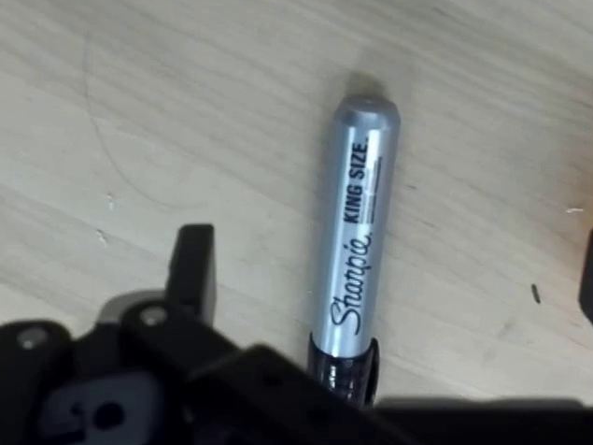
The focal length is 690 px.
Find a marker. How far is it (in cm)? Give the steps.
Position in the image: (360, 224)
Endpoints: (319, 246), (381, 251)
Span in the image = √((381 − 319)² + (251 − 246)²) = 62 px
True span ≈ 2.1 cm
Depth = focal length × true span / span in the image = 690 × 2.1 / 62 = 23.4 cm
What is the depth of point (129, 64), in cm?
22.6
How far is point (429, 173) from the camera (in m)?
0.231
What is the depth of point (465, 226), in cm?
23.7
